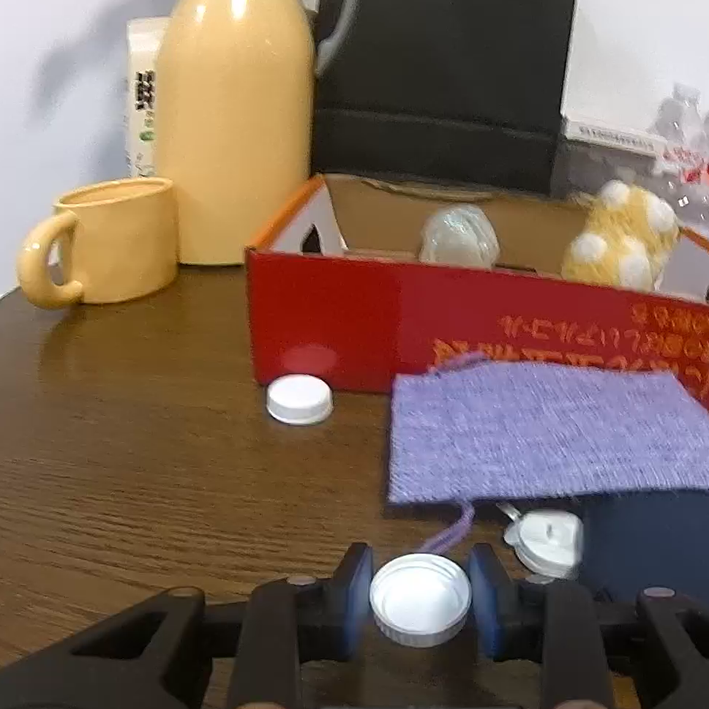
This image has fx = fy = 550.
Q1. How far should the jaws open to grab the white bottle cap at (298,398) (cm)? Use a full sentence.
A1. The physical width of the white bottle cap at (298,398) comes out to 3.0 cm.

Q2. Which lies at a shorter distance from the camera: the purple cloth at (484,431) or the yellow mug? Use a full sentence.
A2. Of the two, the purple cloth at (484,431) and the yellow mug, the one nearest the camera is the purple cloth.

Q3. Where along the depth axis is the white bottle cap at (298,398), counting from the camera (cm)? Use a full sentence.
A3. The distance between the lens and the white bottle cap at (298,398) is 24.0 cm.

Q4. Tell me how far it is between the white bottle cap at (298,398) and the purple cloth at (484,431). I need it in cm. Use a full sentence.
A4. The straight-line distance between the white bottle cap at (298,398) and the purple cloth at (484,431) is 8.9 cm.

